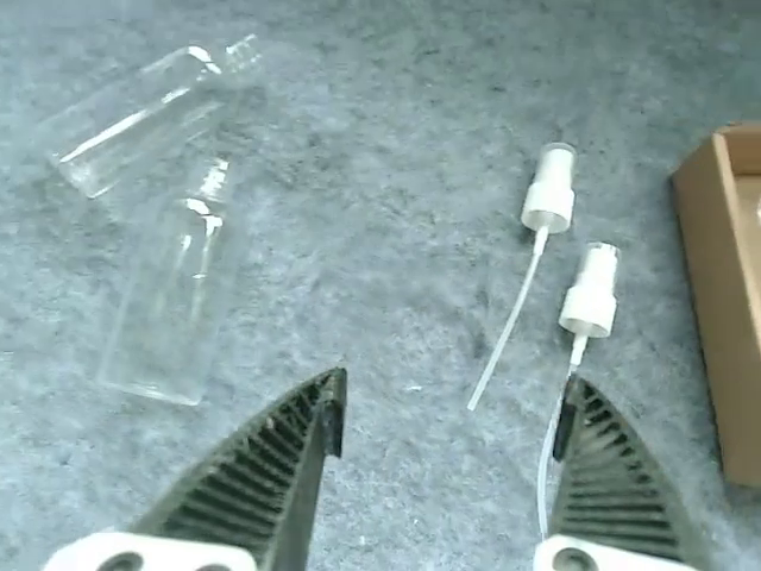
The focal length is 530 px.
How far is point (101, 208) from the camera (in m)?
0.266
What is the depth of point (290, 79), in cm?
28.6
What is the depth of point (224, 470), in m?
0.085
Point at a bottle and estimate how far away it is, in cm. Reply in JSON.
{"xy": [162, 339], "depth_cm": 25.1}
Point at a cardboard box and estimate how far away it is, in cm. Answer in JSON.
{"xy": [717, 183], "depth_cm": 23.7}
